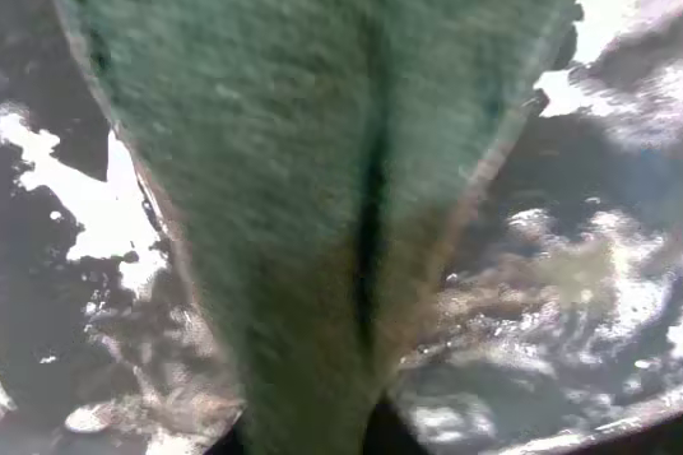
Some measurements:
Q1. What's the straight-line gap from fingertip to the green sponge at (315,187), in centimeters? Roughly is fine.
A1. 5 cm

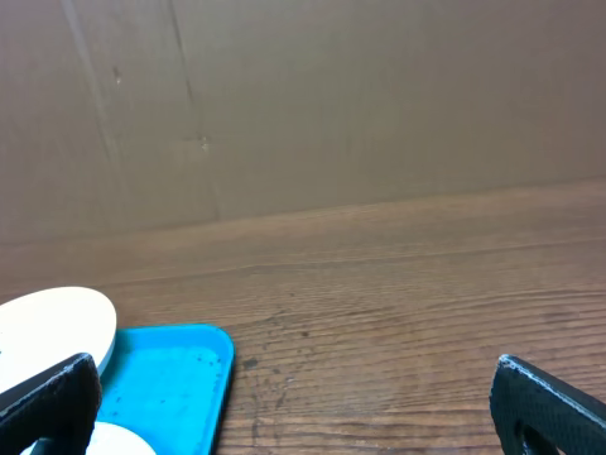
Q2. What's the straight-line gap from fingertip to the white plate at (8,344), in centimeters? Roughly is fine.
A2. 42 cm

